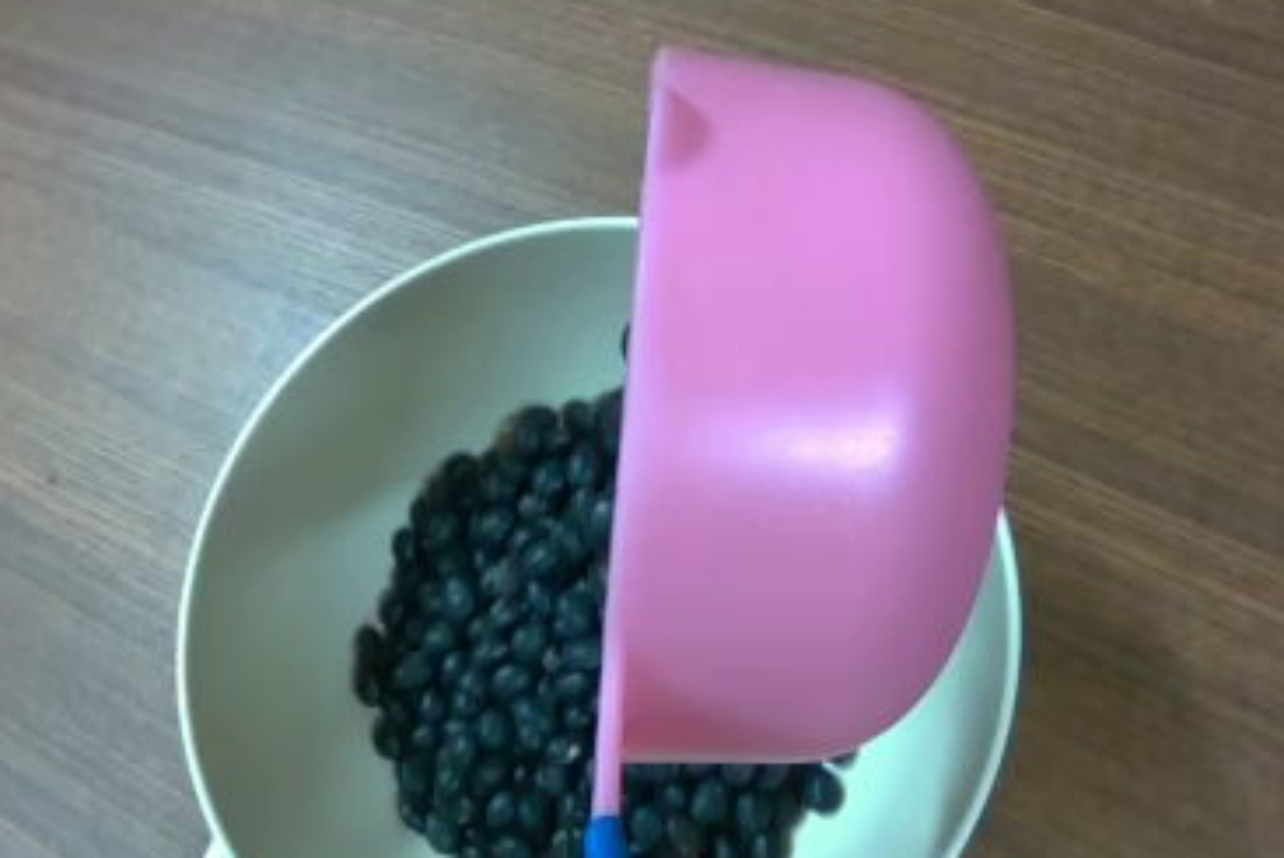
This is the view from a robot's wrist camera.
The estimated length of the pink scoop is 6.1 cm.
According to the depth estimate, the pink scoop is 9.0 cm from the camera.
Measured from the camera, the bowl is 26.4 cm away.
